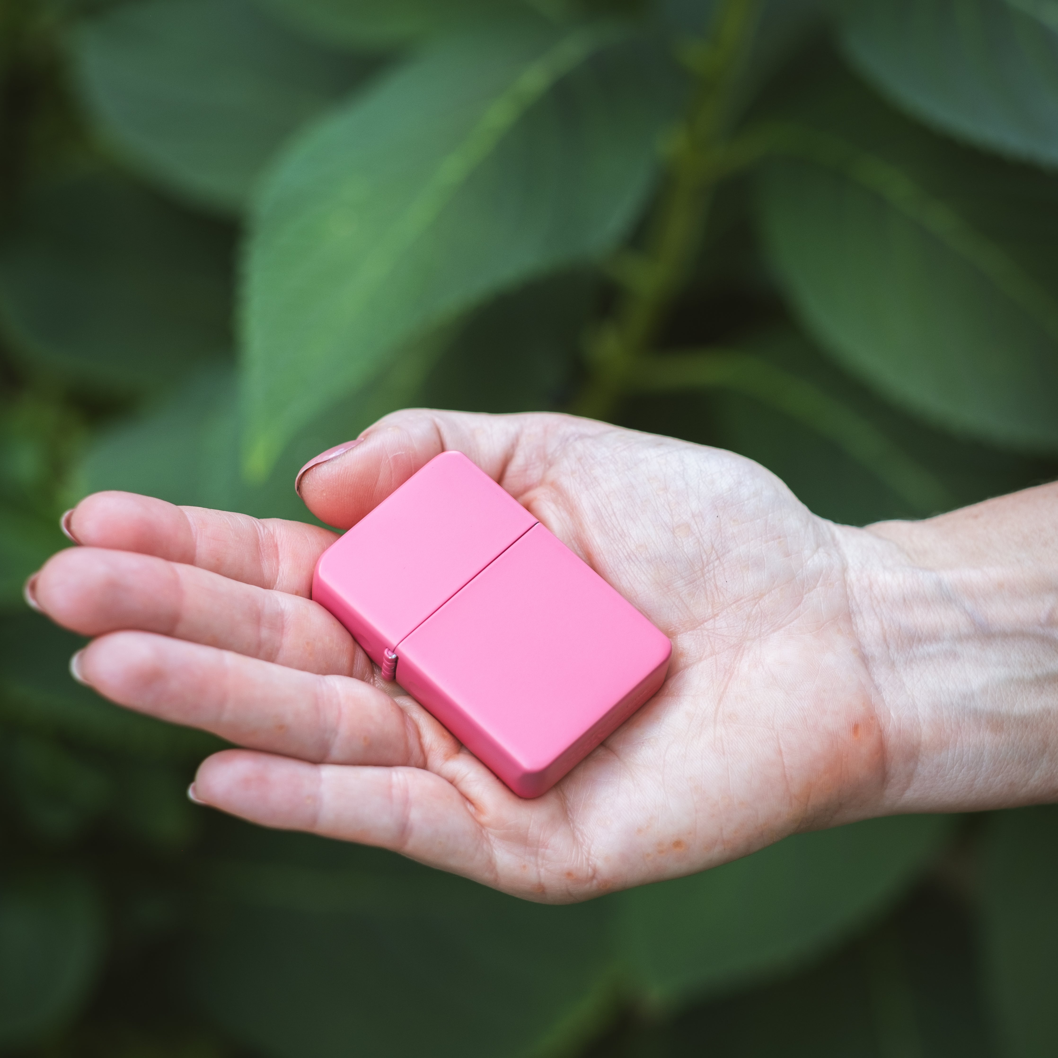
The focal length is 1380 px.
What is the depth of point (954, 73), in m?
0.264
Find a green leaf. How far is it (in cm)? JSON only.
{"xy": [441, 205], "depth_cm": 25.5}
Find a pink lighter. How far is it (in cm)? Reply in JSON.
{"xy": [490, 623], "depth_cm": 23.5}
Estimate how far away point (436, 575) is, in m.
0.237
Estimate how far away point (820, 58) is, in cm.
32.5
